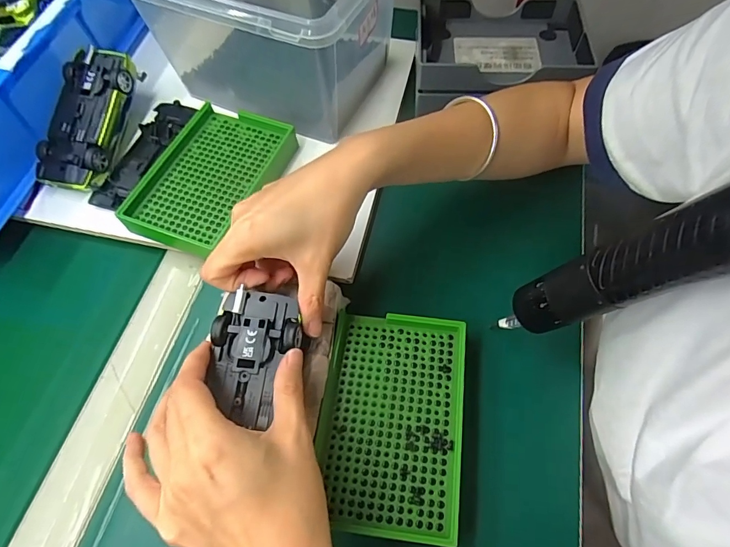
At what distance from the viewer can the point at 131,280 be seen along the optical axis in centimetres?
36.6

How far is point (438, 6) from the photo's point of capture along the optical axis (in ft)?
1.356

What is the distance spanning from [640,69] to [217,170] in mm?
320

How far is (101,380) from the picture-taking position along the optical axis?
313 millimetres

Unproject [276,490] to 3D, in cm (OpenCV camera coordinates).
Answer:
(-4.0, 10.0, 19.5)

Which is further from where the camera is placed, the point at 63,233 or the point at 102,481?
the point at 63,233

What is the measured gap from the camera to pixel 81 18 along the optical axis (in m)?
0.420

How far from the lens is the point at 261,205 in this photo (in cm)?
25.6

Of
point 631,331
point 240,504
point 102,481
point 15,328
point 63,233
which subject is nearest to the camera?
point 240,504

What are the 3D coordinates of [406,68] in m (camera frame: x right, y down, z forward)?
(0.045, -0.217, 0.455)

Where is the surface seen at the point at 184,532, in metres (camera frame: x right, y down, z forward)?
(-0.086, 0.124, 0.203)

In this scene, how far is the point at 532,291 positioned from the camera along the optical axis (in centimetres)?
25.9

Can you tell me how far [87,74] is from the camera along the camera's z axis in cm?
39.5

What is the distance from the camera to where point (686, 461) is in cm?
20.6

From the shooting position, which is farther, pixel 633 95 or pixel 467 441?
pixel 467 441

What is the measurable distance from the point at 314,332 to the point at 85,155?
0.269 meters

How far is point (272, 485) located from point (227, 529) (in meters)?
0.027

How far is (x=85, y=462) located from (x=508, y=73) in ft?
1.490

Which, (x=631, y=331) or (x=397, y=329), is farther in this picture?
(x=397, y=329)

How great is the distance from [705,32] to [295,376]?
27.8 cm

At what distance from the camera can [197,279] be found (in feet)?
1.152

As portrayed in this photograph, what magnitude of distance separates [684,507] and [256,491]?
0.686ft

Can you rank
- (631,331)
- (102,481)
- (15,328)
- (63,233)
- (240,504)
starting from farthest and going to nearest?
(63,233) → (15,328) → (102,481) → (631,331) → (240,504)
